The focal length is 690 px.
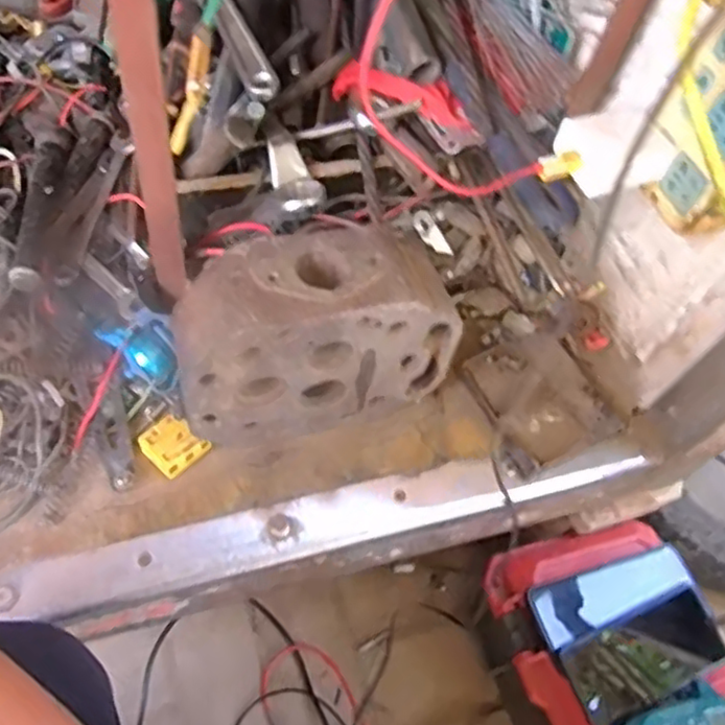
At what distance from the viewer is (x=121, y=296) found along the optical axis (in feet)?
1.901

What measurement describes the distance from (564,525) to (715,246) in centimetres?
35.3

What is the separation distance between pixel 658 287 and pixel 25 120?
608mm

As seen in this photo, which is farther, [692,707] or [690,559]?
[690,559]

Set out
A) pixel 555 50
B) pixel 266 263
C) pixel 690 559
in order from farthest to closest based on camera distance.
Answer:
1. pixel 690 559
2. pixel 555 50
3. pixel 266 263

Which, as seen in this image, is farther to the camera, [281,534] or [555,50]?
[555,50]

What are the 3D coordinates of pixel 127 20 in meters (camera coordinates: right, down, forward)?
(-0.136, -0.198, 0.385)

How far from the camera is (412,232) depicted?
64.3cm

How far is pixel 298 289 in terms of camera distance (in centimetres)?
46.1

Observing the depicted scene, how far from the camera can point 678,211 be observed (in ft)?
1.619

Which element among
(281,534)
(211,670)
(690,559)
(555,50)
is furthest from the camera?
(690,559)

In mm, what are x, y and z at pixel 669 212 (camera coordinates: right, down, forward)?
(216, -107, 503)

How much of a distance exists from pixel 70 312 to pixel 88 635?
26.1 cm

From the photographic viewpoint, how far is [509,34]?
0.601 metres

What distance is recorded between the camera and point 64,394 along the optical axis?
21.58 inches

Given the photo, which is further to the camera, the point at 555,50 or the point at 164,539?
the point at 555,50

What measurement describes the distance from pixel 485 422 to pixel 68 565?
350mm

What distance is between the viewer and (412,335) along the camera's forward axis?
0.506 metres

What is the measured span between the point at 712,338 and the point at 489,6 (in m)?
0.339

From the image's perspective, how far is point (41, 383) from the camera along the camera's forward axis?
0.540 m

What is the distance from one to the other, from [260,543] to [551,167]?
345 mm

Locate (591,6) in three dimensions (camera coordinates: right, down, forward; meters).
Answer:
(0.187, -0.291, 0.571)

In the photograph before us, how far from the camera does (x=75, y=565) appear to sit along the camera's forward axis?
49.8cm
